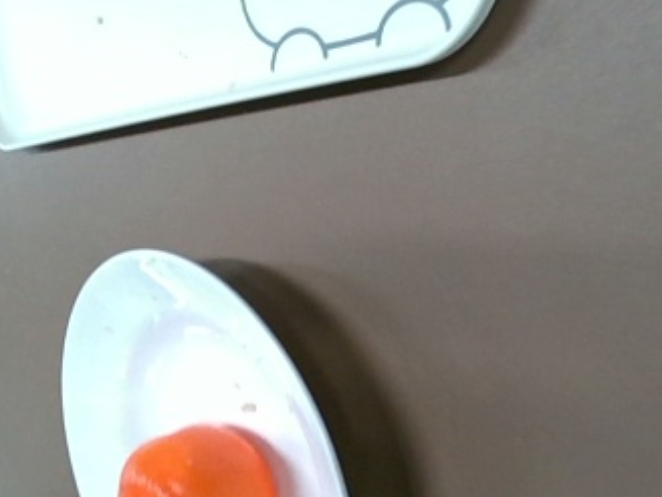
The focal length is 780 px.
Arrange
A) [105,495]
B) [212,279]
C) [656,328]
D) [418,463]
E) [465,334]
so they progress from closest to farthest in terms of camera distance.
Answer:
[656,328]
[465,334]
[418,463]
[212,279]
[105,495]

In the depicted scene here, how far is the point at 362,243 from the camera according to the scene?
304 millimetres

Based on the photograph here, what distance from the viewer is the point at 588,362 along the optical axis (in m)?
0.243

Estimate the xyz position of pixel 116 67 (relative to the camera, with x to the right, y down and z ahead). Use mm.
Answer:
(-106, -88, 399)

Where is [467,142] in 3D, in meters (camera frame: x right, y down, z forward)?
(0.045, -0.035, 0.265)

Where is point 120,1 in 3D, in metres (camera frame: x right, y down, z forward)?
(-0.100, -0.116, 0.388)

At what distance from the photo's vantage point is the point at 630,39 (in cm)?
22.4

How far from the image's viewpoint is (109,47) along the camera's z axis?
0.399m

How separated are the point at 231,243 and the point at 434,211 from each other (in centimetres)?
11.8

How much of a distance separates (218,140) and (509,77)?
149mm

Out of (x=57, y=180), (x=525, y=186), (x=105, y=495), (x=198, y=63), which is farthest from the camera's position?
(x=57, y=180)

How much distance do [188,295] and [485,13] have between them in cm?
17.9

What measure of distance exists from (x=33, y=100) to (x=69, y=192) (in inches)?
2.24

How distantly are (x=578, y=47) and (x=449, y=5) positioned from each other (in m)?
0.047

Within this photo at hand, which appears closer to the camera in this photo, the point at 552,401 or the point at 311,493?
the point at 552,401

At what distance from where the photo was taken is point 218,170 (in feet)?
1.180

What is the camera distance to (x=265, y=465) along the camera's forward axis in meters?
0.348

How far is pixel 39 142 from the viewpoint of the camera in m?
0.450

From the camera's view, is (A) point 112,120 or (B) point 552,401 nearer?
(B) point 552,401

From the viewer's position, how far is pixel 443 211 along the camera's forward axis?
276 mm

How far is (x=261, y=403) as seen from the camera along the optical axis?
0.352 m

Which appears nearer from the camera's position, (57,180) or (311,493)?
(311,493)

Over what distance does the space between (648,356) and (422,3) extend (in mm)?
134
